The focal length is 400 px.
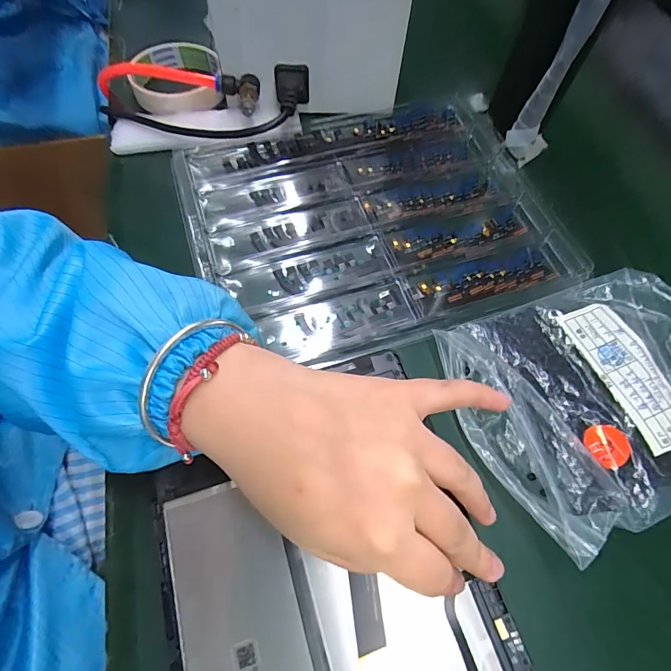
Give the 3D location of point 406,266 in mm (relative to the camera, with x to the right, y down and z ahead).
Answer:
(51, -49, 290)

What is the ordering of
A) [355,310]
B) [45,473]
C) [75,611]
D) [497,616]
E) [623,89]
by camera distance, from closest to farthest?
[497,616] → [355,310] → [75,611] → [45,473] → [623,89]

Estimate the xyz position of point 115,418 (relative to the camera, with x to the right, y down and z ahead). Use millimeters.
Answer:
(-93, 35, 170)

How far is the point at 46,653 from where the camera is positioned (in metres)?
0.302

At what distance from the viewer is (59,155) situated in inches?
24.12

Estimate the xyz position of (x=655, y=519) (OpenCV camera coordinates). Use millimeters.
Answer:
(174, 101, 220)

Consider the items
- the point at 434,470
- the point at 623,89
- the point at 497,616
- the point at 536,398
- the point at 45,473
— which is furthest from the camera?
the point at 623,89

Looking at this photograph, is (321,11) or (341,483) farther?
(321,11)

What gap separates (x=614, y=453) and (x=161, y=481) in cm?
25.4

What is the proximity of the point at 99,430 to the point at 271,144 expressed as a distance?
0.921 ft

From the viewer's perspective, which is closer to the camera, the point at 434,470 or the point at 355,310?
the point at 434,470

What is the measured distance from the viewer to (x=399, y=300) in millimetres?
286

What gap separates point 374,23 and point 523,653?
0.489 m

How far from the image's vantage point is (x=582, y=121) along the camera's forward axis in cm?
52.3

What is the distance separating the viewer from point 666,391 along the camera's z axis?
246 mm

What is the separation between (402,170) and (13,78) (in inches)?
24.08

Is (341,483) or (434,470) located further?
(434,470)

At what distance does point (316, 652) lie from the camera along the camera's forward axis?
17.7 centimetres

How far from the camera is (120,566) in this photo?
0.210 metres

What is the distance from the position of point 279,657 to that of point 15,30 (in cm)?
86.1

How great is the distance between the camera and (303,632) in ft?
0.591

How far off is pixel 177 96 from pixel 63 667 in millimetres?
475

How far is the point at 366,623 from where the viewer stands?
0.183m
